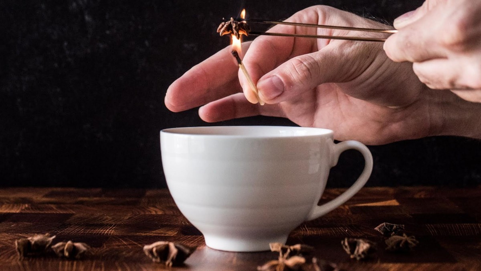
Q: The white ceramic mug is how far from the camera? Roughly is fine.
A: 43 cm.
Q: Length of the white ceramic mug (longest side)? Roughly is fine.
A: 12 cm.
